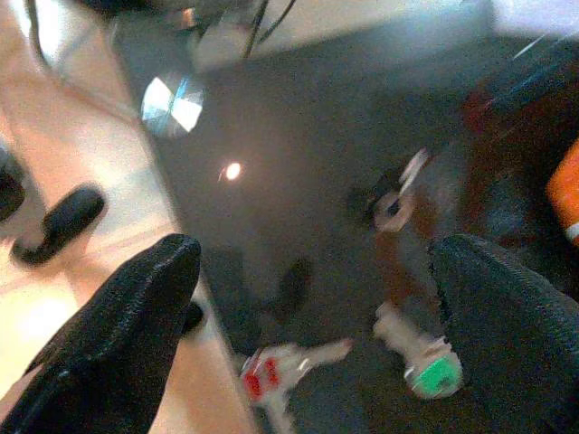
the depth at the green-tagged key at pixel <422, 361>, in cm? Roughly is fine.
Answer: 18
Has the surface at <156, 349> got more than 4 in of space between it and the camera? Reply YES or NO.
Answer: NO.
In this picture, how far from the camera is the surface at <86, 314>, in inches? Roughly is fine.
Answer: 3
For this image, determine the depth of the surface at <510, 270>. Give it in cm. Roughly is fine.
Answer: 7
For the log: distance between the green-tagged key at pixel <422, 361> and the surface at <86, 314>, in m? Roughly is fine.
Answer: 0.16
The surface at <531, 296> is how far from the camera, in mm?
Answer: 66
